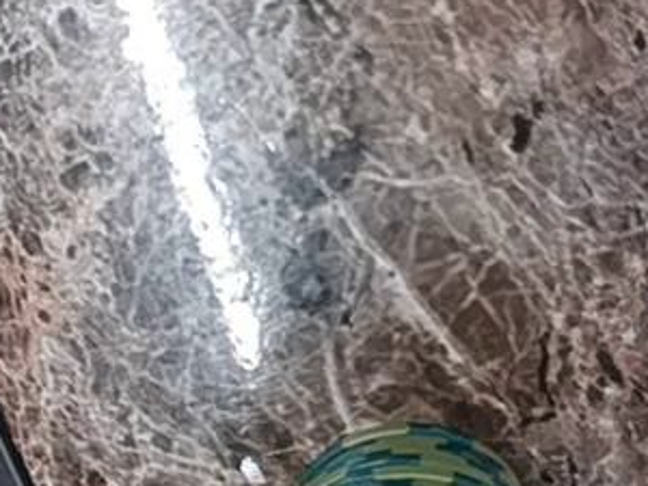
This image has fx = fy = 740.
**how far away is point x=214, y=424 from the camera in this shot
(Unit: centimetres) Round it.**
~12 centimetres.

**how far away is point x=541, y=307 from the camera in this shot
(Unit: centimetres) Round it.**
~11 centimetres.

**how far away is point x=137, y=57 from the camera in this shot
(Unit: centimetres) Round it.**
~11 centimetres.

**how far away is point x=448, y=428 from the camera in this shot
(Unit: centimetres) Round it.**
~11 centimetres.

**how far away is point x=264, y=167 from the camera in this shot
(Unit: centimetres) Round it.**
~11 centimetres.

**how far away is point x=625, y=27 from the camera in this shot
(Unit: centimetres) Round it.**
~10 centimetres.

